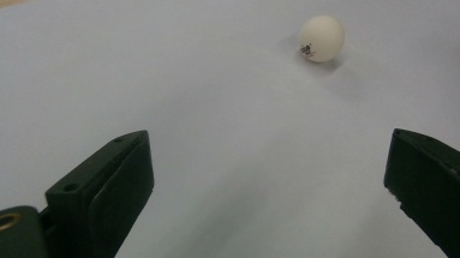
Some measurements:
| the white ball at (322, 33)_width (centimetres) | 4 |
